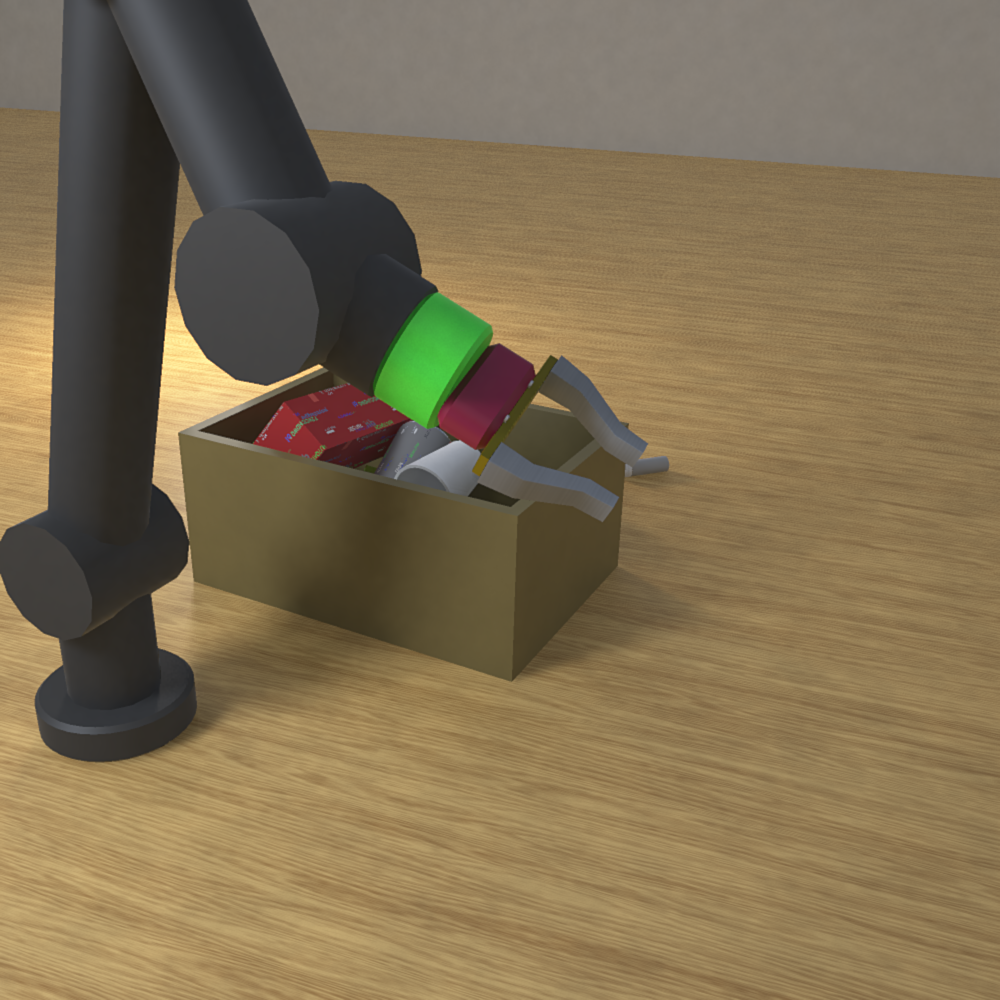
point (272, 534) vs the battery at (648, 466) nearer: Point (272, 534).
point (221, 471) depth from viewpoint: 1.095m.
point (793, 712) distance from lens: 0.987m.
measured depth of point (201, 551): 1.152m.
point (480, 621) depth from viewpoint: 1.010m.
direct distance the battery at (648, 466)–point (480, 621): 0.515m.
